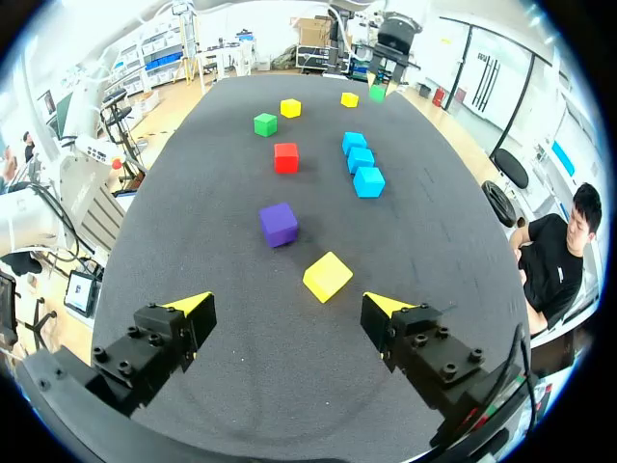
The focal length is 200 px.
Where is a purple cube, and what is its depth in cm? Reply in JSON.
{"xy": [278, 225], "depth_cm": 19.1}
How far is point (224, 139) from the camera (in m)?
0.322
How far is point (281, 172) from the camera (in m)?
0.273
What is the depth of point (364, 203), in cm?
25.3
